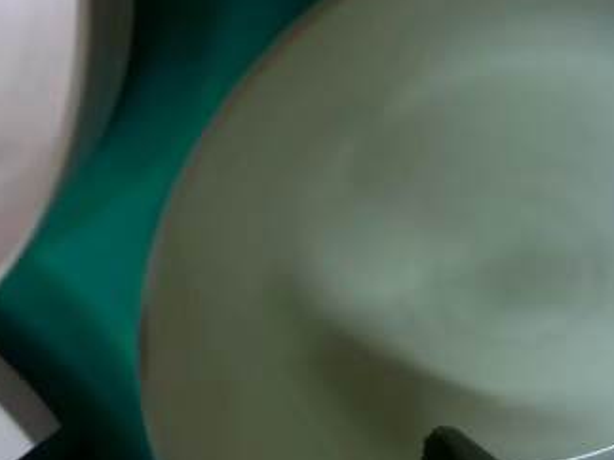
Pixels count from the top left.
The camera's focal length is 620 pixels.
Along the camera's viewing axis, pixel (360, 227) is 107 mm out.
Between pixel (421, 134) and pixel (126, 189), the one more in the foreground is pixel (421, 134).
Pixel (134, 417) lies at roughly 140 mm from the camera.
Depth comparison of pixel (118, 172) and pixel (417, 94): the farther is pixel (118, 172).
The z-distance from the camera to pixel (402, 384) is 116 mm.
